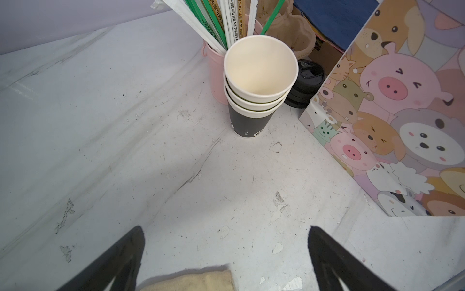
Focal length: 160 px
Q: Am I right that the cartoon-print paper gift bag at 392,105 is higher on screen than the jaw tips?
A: Yes.
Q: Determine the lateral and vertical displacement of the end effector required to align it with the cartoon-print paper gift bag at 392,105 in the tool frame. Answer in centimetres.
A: 18.3 centimetres to the right, 4.1 centimetres up.
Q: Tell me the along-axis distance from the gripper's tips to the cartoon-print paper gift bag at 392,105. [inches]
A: ~4.6 inches.
